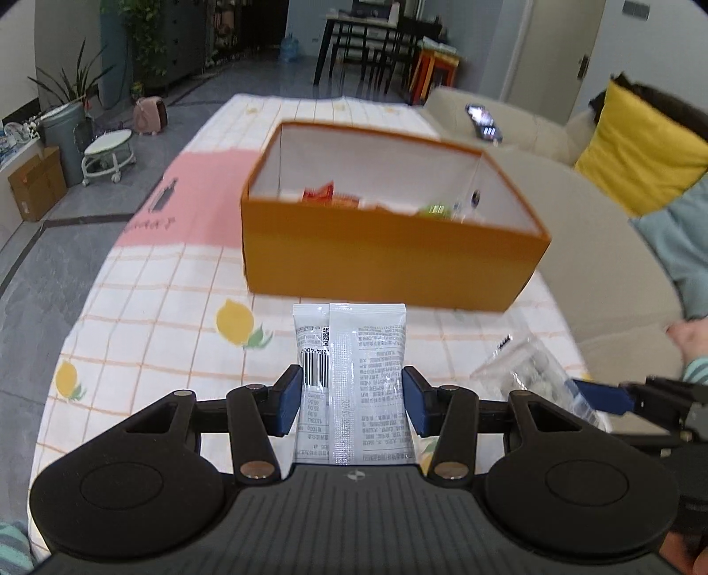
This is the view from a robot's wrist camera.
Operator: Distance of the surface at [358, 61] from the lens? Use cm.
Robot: Somewhere near 369 centimeters.
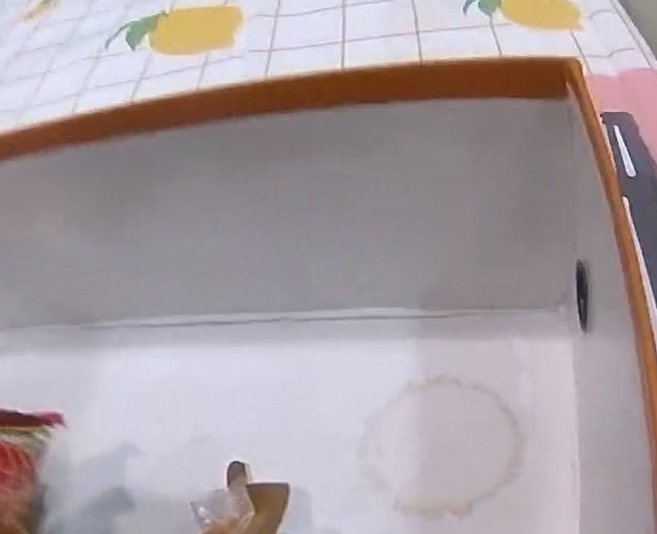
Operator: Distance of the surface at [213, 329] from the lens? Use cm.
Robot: Somewhere near 30 centimeters.
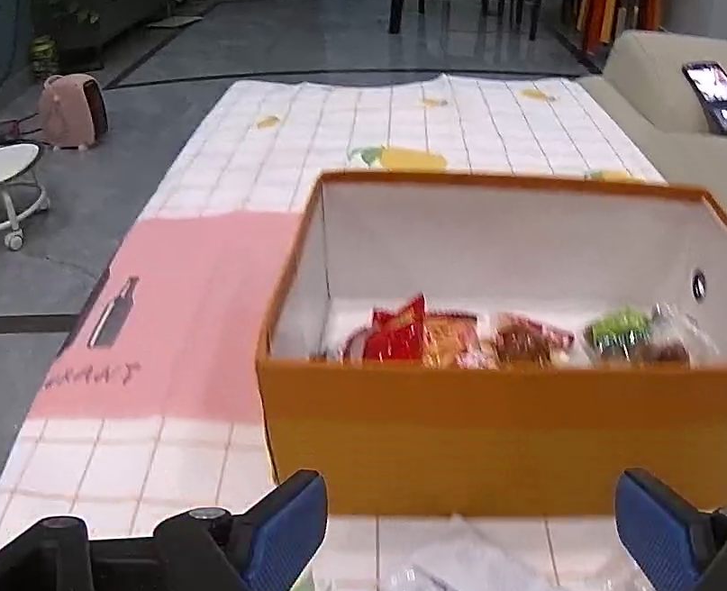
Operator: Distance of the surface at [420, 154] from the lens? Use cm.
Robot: Somewhere near 79 centimeters.
